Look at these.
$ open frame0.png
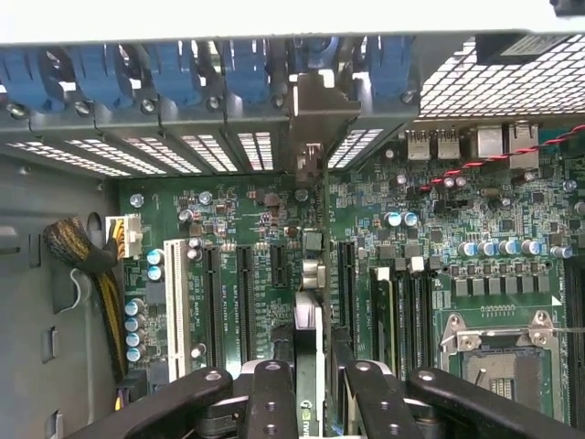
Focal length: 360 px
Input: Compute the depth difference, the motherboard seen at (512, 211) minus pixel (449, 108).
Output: The distance from the camera to the motherboard seen at (512, 211) exceeds that to pixel (449, 108) by 5.2 centimeters.
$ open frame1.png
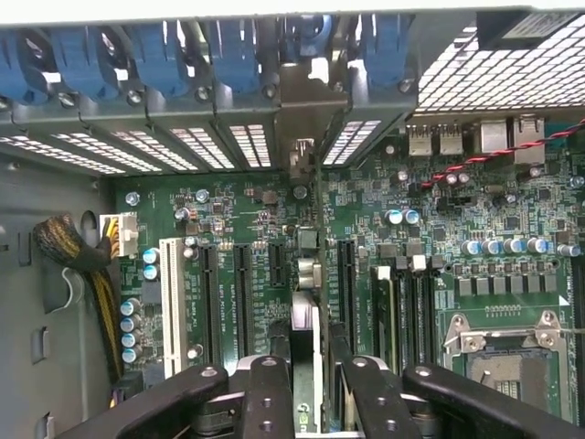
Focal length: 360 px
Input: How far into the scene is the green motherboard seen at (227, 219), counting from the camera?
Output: The camera is separated from the green motherboard seen at (227, 219) by 21.7 centimeters.
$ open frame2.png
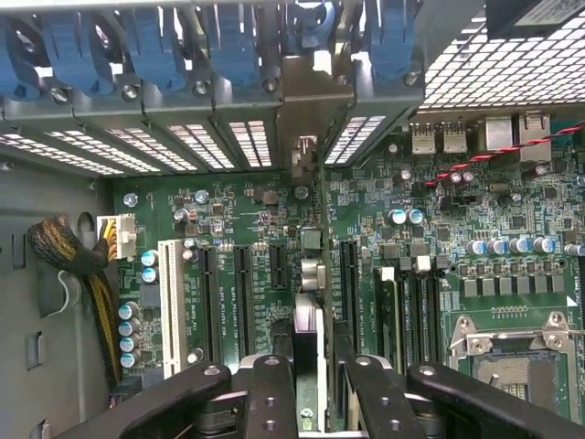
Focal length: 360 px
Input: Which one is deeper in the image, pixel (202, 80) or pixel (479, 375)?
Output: Between pixel (479, 375) and pixel (202, 80), the one lying at greater depth is pixel (479, 375).
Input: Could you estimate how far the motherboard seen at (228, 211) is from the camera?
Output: The motherboard seen at (228, 211) is at a depth of 21.3 centimeters.
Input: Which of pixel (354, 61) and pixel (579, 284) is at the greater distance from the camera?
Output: Between pixel (354, 61) and pixel (579, 284), the one lying at greater depth is pixel (579, 284).
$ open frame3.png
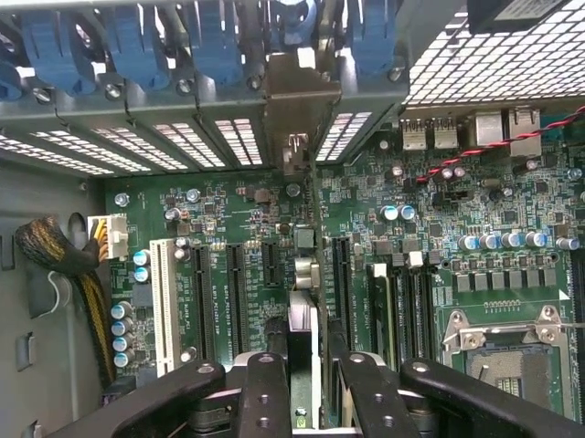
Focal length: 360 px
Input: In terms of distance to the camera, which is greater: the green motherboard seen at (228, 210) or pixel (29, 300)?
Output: Out of the green motherboard seen at (228, 210) and pixel (29, 300), the one further from the camera is the green motherboard seen at (228, 210).
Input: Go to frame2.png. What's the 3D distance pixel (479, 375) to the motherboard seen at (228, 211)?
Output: The distance from pixel (479, 375) to the motherboard seen at (228, 211) is 17.7 centimeters.
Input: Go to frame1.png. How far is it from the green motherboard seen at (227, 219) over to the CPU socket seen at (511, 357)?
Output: Straight-line distance, the green motherboard seen at (227, 219) to the CPU socket seen at (511, 357): 19.1 centimeters.
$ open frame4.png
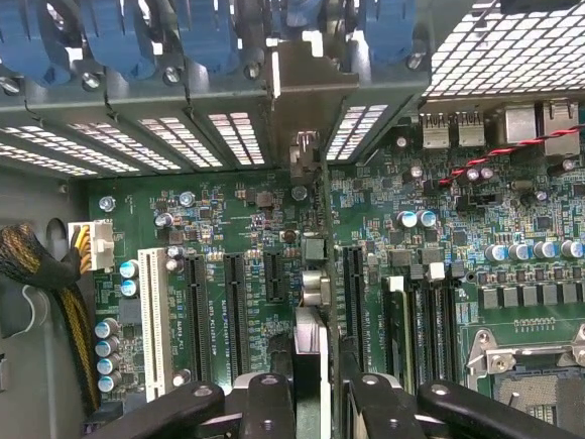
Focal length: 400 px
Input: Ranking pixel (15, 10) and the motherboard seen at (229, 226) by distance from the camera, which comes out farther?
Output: Of pixel (15, 10) and the motherboard seen at (229, 226), the one farther from the camera is the motherboard seen at (229, 226).
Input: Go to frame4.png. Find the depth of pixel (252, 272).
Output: From the lens, pixel (252, 272) is about 20.8 centimeters away.
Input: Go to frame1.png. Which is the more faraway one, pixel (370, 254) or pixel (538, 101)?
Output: Of pixel (370, 254) and pixel (538, 101), the more remote from the camera is pixel (370, 254).
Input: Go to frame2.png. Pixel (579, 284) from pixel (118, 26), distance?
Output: The segment joining pixel (579, 284) and pixel (118, 26) has a length of 26.6 centimeters.
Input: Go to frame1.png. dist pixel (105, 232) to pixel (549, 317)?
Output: distance from pixel (105, 232) to pixel (549, 317) is roughly 26.1 centimeters
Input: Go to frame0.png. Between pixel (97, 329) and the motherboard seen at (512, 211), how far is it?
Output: The vector from the motherboard seen at (512, 211) to pixel (97, 329) has a length of 26.0 centimeters.
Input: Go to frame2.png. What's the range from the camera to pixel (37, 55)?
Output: Pixel (37, 55) lies at roughly 9.9 centimeters from the camera.
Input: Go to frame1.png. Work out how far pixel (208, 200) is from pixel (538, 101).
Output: distance from pixel (208, 200) to pixel (538, 101) is roughly 18.2 centimeters
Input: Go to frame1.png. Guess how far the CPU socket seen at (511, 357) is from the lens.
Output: The camera sees the CPU socket seen at (511, 357) at a depth of 21.6 centimeters.
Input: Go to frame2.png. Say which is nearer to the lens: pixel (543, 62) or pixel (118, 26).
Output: Of pixel (118, 26) and pixel (543, 62), the one nearer the lens is pixel (118, 26).
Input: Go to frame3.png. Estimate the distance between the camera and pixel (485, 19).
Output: Along the camera's viewing axis, pixel (485, 19) is 8.2 centimeters out.
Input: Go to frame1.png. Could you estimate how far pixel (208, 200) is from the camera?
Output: The z-distance from the camera to pixel (208, 200) is 21.7 centimeters.
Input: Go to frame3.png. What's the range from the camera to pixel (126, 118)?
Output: The range from the camera to pixel (126, 118) is 10.9 centimeters.
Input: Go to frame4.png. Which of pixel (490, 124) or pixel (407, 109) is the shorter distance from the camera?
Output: Of pixel (490, 124) and pixel (407, 109), the lower depth value goes to pixel (407, 109).
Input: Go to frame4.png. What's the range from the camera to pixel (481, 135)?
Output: As far as I can tell, pixel (481, 135) is 19.6 centimeters from the camera.
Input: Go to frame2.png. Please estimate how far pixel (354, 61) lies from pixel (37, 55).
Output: Measured in 3D, the distance from pixel (354, 61) to pixel (37, 55) is 8.9 centimeters.
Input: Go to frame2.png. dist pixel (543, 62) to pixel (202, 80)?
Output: distance from pixel (543, 62) to pixel (202, 80) is roughly 12.5 centimeters
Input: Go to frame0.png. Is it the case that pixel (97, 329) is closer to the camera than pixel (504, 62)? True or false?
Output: False
